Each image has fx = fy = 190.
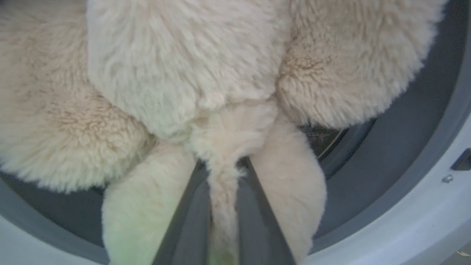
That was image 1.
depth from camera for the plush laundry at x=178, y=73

About 7.8 centimetres

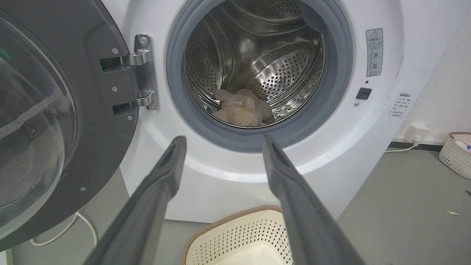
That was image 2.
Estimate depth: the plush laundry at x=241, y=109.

About 58.4 centimetres

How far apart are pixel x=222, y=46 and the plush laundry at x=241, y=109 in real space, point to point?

About 25.9 centimetres

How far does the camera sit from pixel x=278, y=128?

About 46.5 centimetres

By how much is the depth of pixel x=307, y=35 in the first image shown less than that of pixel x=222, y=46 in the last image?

56.9 centimetres

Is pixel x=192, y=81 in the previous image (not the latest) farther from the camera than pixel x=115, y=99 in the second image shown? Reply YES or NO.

NO

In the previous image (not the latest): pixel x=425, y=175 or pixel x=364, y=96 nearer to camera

Pixel x=364, y=96

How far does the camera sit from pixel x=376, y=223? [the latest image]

About 67.5 centimetres

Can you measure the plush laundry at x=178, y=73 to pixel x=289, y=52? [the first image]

About 6.0 centimetres

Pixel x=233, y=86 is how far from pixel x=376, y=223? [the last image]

About 73.1 centimetres

